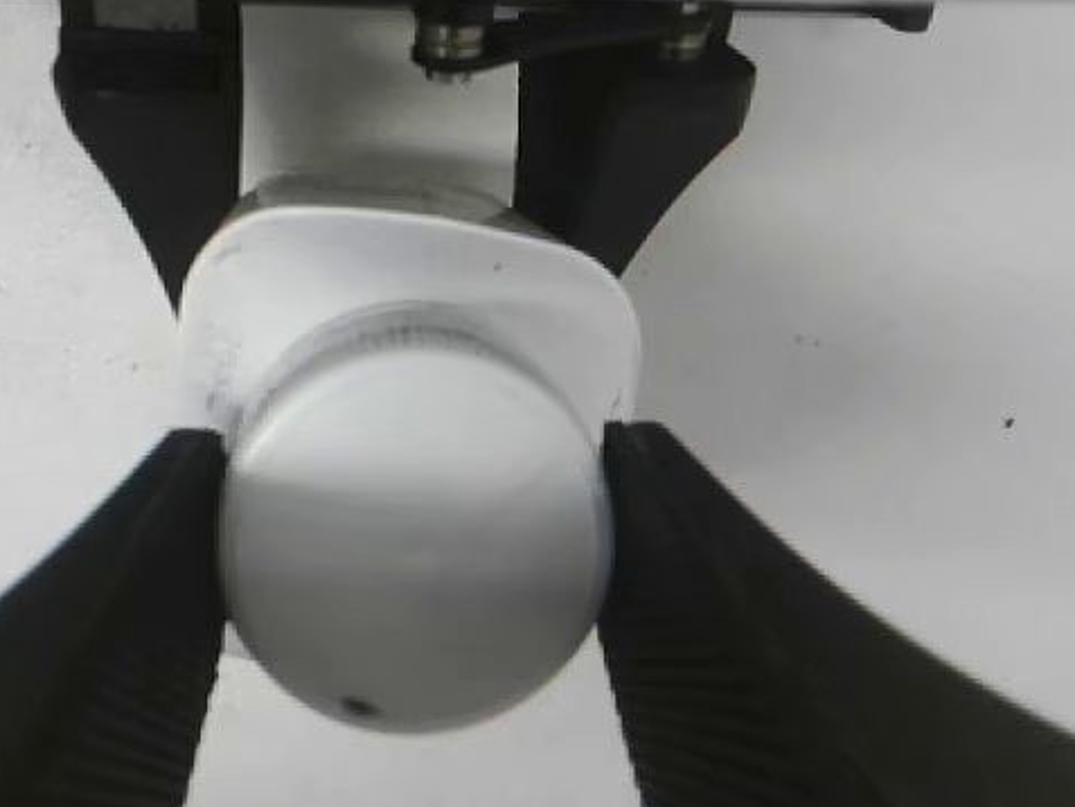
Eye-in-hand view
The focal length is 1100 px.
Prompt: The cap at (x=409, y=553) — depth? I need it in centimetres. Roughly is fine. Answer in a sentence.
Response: The estimated depth of the cap at (x=409, y=553) from the camera is 10 centimetres.

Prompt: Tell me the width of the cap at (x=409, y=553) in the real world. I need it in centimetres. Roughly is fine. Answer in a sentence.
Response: To grasp the cap at (x=409, y=553), the gripper must open about 4 centimetres.

